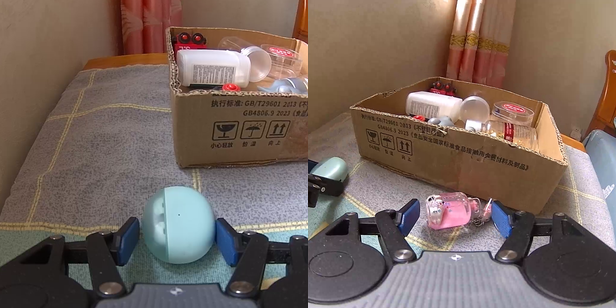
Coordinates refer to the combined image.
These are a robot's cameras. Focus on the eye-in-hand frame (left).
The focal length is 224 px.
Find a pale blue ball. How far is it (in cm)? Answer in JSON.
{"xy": [178, 229], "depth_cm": 13.3}
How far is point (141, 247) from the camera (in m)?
0.15
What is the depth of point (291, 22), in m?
1.03
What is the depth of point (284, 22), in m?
1.04
